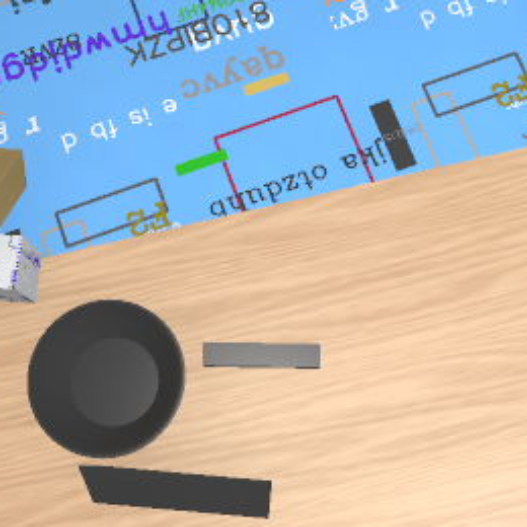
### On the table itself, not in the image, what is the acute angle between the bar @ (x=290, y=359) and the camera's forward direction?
Approx. 87°

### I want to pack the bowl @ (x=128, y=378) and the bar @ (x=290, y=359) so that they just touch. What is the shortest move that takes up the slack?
Approx. 0.017 m

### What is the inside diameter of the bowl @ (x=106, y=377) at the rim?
Approx. 0.086 m

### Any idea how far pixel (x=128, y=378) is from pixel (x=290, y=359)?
Approx. 0.097 m

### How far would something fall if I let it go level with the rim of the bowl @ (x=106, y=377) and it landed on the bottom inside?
Approx. 0.025 m

